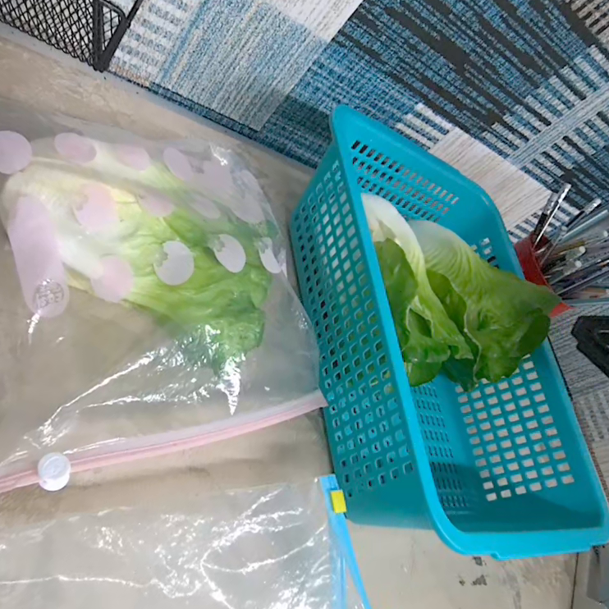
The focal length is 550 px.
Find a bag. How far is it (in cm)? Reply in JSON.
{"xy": [147, 334], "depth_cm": 33.3}
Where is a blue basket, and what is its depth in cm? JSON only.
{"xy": [469, 464], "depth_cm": 55.9}
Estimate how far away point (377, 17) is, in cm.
49.6
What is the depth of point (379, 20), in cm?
49.8
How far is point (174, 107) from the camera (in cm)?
50.6
